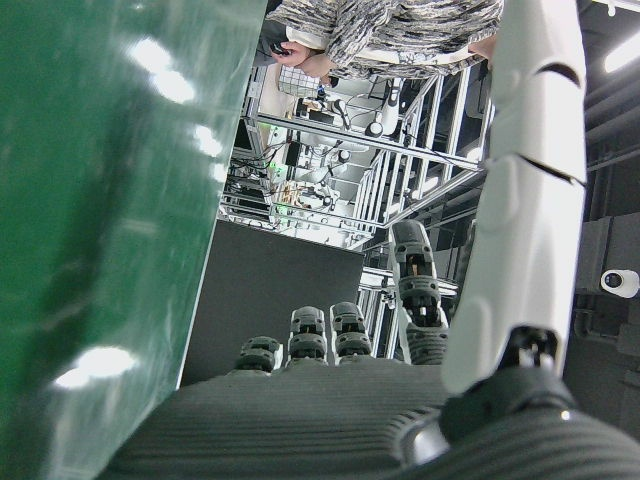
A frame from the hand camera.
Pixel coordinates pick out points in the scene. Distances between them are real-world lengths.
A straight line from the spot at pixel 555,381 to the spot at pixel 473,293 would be 1.3 inches long.
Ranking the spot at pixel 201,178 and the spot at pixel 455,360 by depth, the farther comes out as the spot at pixel 201,178.
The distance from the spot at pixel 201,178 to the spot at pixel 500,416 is 6.2 inches.
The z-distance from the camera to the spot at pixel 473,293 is 5.4 inches.
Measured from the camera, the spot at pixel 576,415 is 5.0 inches away.
